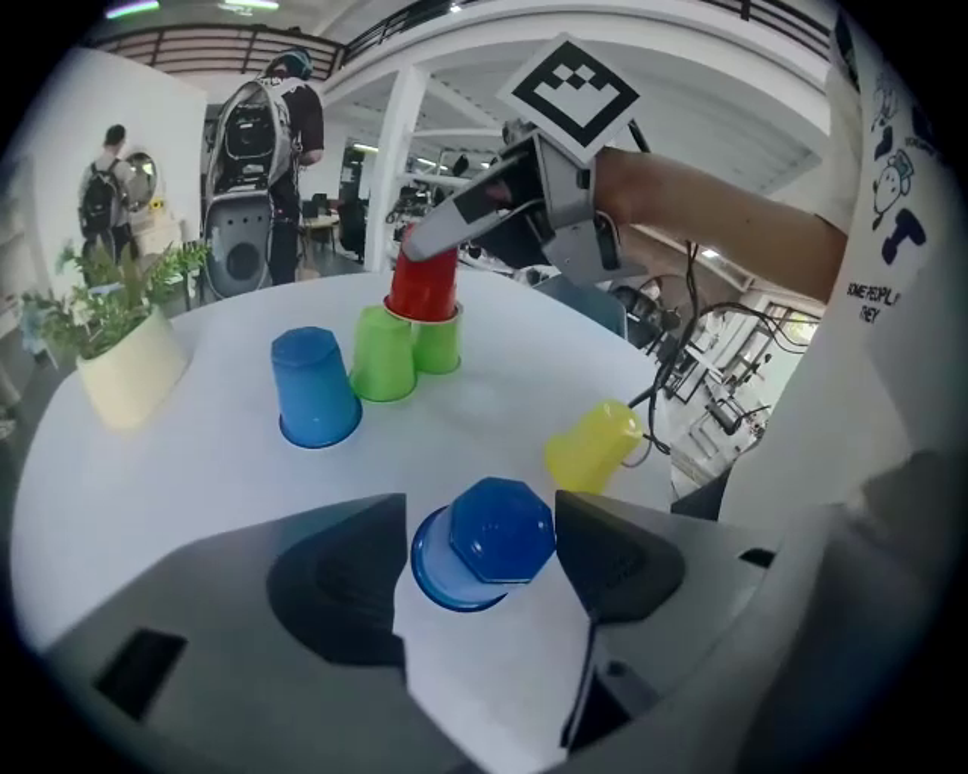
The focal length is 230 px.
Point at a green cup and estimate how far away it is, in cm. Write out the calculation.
Position in the image: (384, 375)
Edge pixels: (354, 353), (412, 353)
Span in pixels = 412 - 354 = 58 px
Physical span ≈ 5.2 cm
Depth = focal length × physical span / span in pixels = 230 × 5.2 / 58 = 20.6 cm
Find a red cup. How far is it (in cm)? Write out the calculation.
Position in the image: (425, 286)
Edge pixels: (395, 268), (455, 285)
Span in pixels = √((455 - 395)² + (285 - 268)²) = 62 px
Physical span ≈ 5.0 cm
Depth = focal length × physical span / span in pixels = 230 × 5.0 / 62 = 18.5 cm
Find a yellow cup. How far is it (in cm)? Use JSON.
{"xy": [583, 458], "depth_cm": 17.9}
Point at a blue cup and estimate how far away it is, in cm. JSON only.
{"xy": [321, 410], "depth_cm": 14.3}
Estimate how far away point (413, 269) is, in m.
0.161
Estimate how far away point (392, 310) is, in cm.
18.5
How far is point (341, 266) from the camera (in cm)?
253.7
